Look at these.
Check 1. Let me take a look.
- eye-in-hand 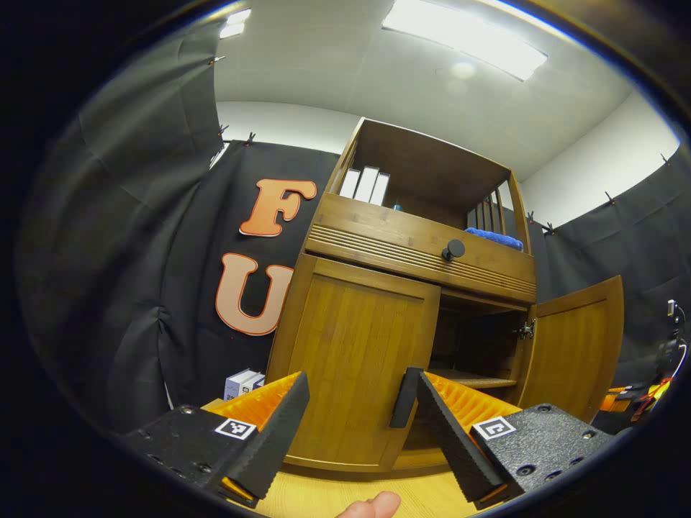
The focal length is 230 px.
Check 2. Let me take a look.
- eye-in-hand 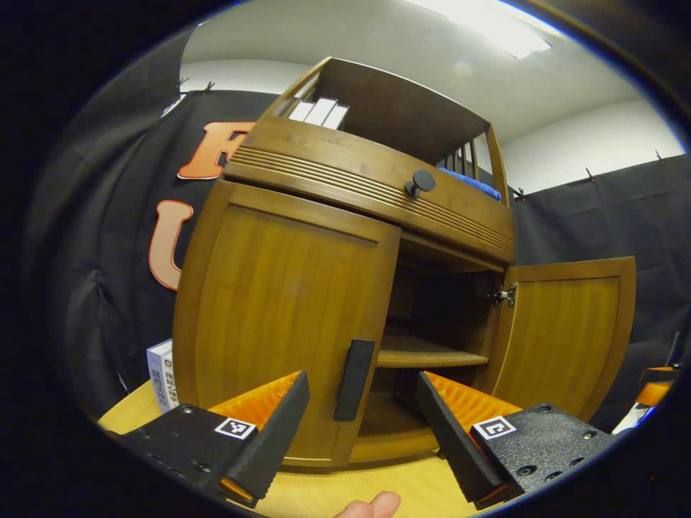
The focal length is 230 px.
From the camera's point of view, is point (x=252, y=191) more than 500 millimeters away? No
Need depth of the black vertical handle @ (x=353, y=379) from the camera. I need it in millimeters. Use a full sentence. Along the camera's viewing axis, the black vertical handle @ (x=353, y=379) is 266 millimeters out.
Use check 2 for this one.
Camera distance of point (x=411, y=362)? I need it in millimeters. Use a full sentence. Relative to the camera, point (x=411, y=362) sits at a depth of 321 millimeters.
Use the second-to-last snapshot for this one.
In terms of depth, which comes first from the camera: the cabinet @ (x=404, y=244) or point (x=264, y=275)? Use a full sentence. Between the cabinet @ (x=404, y=244) and point (x=264, y=275), the one closer to the camera is the cabinet @ (x=404, y=244).
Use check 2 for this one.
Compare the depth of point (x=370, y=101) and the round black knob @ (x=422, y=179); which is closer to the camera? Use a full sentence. Of point (x=370, y=101) and the round black knob @ (x=422, y=179), the lower depth value goes to the round black knob @ (x=422, y=179).
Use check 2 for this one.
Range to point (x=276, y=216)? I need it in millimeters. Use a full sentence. Relative to the camera, point (x=276, y=216) sits at a depth of 279 millimeters.
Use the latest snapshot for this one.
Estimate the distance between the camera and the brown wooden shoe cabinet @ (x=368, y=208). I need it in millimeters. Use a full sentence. Seen from the camera, the brown wooden shoe cabinet @ (x=368, y=208) lies at a depth of 308 millimeters.
